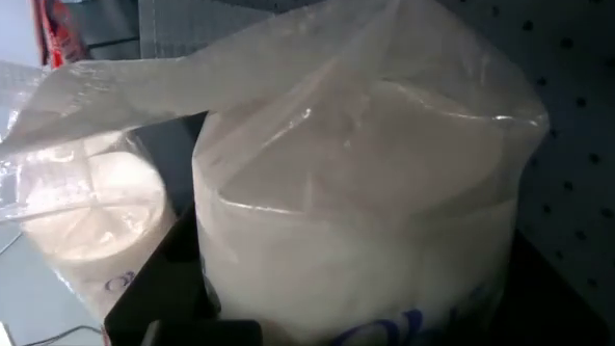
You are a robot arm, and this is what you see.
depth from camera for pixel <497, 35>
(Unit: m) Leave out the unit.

0.26

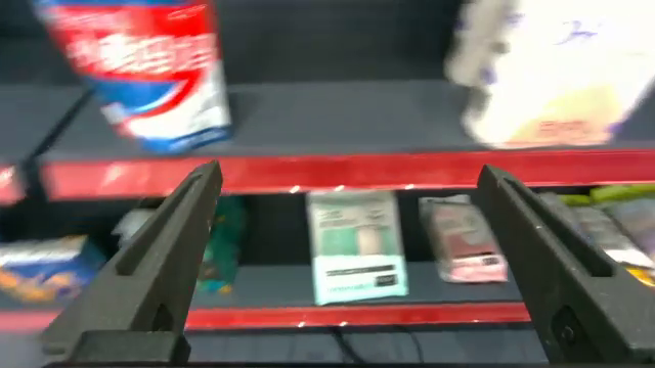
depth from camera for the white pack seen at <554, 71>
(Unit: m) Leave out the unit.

0.28

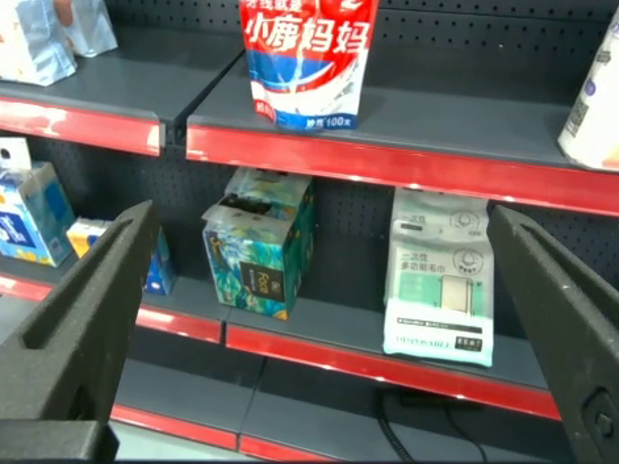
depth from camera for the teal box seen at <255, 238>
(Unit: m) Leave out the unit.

0.62

